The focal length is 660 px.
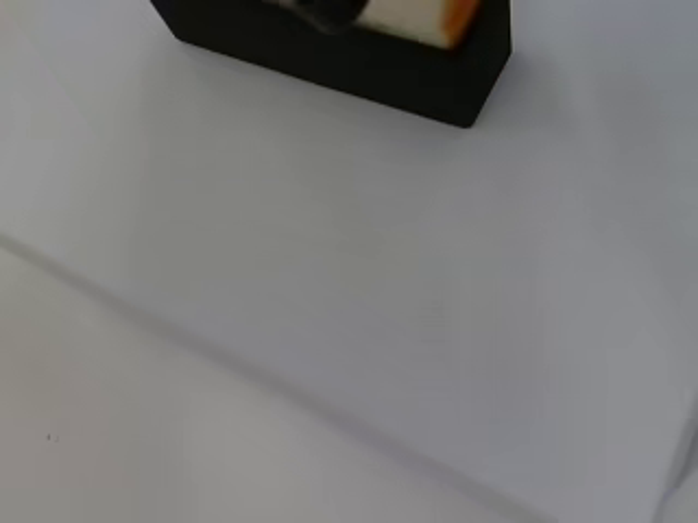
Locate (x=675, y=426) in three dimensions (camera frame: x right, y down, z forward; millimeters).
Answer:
(120, 61, 248)

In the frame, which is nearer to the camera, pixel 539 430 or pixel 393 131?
pixel 539 430

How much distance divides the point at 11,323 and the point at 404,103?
0.236m

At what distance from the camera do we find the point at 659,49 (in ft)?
1.027

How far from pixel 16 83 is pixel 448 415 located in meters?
0.349

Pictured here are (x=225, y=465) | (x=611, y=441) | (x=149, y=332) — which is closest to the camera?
(x=611, y=441)

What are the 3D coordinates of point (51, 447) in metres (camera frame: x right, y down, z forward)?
(-0.143, 0.089, 0.317)

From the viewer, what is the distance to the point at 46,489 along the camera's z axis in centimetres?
30.9

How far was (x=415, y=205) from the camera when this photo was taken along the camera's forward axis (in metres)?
0.315

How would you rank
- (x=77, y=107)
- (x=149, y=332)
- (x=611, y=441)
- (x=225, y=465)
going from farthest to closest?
(x=77, y=107), (x=149, y=332), (x=225, y=465), (x=611, y=441)

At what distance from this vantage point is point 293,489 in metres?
0.278

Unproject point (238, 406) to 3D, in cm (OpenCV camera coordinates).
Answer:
(-5.1, 6.6, 29.9)

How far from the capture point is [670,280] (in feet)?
0.884

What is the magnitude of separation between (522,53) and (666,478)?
207mm

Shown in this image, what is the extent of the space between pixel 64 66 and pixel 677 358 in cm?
38.6

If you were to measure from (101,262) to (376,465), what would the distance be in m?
0.184

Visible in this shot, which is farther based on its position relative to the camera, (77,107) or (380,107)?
(77,107)

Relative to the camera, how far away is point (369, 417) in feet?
0.920

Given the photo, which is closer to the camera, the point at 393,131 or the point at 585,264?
the point at 585,264

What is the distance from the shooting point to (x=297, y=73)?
0.363 metres

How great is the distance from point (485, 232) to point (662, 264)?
7.3 cm

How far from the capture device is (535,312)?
279mm

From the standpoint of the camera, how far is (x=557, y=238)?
0.950ft
